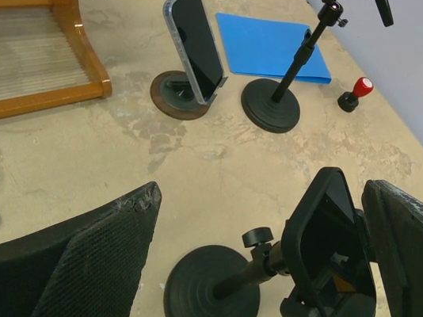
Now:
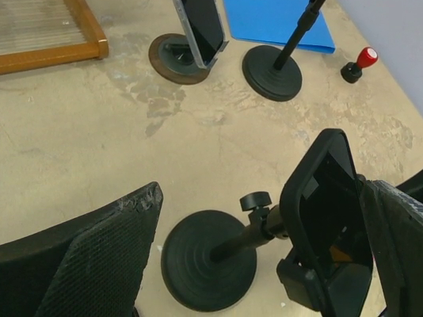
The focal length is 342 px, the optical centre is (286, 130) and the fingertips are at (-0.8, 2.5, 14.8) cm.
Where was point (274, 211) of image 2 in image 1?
[276, 247]
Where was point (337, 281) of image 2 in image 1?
[342, 311]
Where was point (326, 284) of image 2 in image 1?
[333, 315]
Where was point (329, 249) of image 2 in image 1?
[333, 278]
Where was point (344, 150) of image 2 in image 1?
[342, 188]
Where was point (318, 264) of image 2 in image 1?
[320, 299]
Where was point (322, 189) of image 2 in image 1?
[322, 225]
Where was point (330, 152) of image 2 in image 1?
[328, 193]
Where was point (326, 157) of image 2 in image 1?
[325, 196]
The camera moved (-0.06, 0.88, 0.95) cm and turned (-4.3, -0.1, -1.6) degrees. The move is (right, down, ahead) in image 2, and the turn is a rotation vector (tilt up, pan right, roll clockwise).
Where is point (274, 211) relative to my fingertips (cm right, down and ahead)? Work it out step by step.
Match in image 1: (276, 247)
Lens distortion: small
With the camera's turn undone = (276, 247) rotated by (4.3, 0.1, 1.6) degrees = (274, 219)
Parallax in y = 219 - 211 = 8 px, too small to triangulate
Depth ≈ 26.8 cm
Right of the camera = (x - centre x) × depth / focal length = (274 - 286) × 26.8 / 342 = -0.9 cm
Down from the camera = (y - centre y) × depth / focal length = (211 - 130) × 26.8 / 342 = 6.3 cm
Offset = (right, down, depth) - fingertips = (-0.9, 6.3, 26.8) - (-0.8, 2.5, 14.8) = (-0.1, 3.8, 12.0) cm
Between the fingers? no
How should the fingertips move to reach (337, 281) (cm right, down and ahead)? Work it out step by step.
Match in image 1: (342, 311)
Lens distortion: small
With the camera's turn undone = (342, 311) rotated by (4.3, 0.1, 1.6) degrees = (336, 281)
Parallax in x = 336 - 337 = -1 px, too small to triangulate
Depth ≈ 21.1 cm
Right of the camera = (x - centre x) × depth / focal length = (337 - 286) × 21.1 / 342 = 3.1 cm
Down from the camera = (y - centre y) × depth / focal length = (281 - 130) × 21.1 / 342 = 9.3 cm
Offset = (right, down, depth) - fingertips = (3.1, 9.3, 21.1) - (-0.8, 2.5, 14.8) = (3.9, 6.8, 6.3) cm
Between the fingers? no
